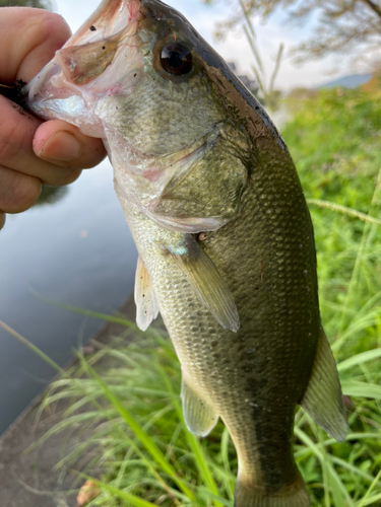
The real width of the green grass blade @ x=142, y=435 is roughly 7 millimetres.
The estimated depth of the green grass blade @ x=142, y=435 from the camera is 310 millimetres.
